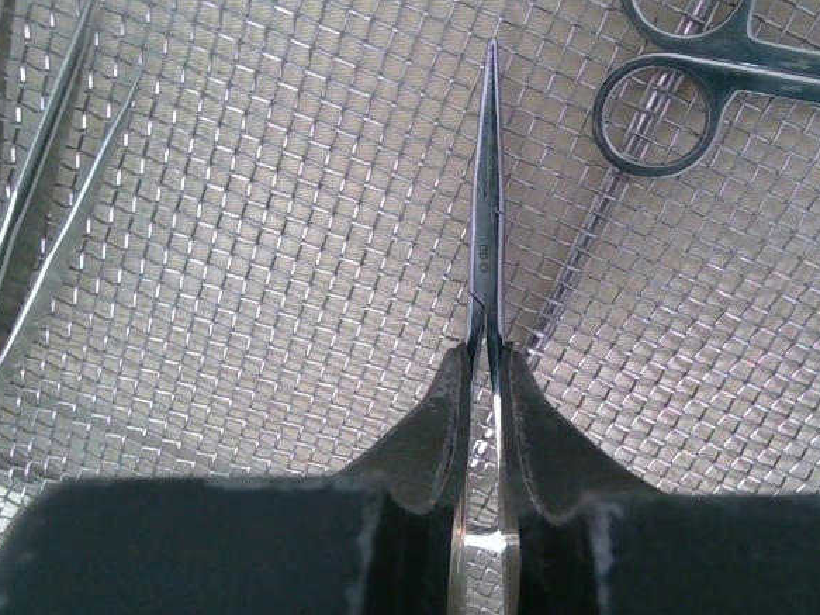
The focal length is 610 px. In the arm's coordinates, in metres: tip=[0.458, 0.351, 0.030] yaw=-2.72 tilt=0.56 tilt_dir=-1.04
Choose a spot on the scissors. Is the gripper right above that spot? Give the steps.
Scissors: pixel (718, 59)
Going straight down, the gripper lands at: (488, 347)
Gap right in the image ~ 0.049 m
Gap up in the image ~ 0.069 m
Image right, in the arm's axes = (cos(yaw), sin(yaw)) = (cos(-2.72), sin(-2.72)) = (-0.912, -0.409)
Image up, in the arm's axes = (-sin(yaw), cos(yaw)) = (0.409, -0.912)
Move = gap right * image right + gap up * image up = 0.049 * (-0.912, -0.409) + 0.069 * (0.409, -0.912) = (-0.016, -0.083) m
Target = tip + move = (0.458, 0.351) + (-0.016, -0.083) = (0.442, 0.268) m
Distance to move = sqrt((-0.016)**2 + (-0.083)**2) = 0.085 m
Lined up (within 0.02 m)? 0.085 >= 0.02, so no
